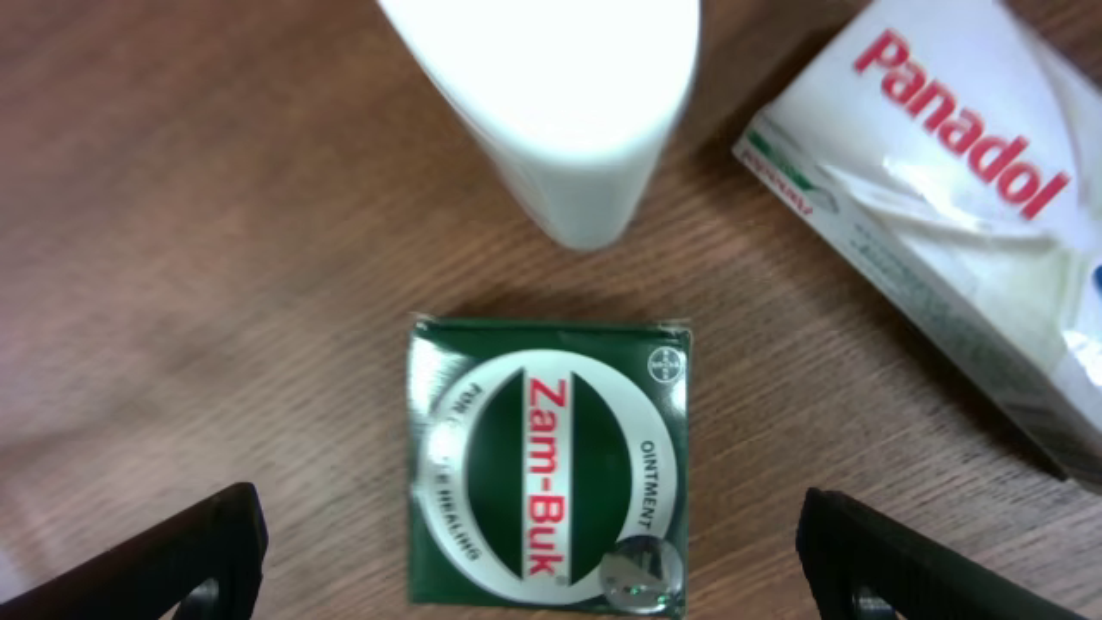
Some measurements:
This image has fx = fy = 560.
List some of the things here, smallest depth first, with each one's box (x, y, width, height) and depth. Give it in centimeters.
- white plastic bottle: [381, 0, 318, 250], 5.3 cm
- white Panadol box: [734, 0, 368, 489], 11.2 cm
- green ointment box: [408, 317, 282, 300], 11.8 cm

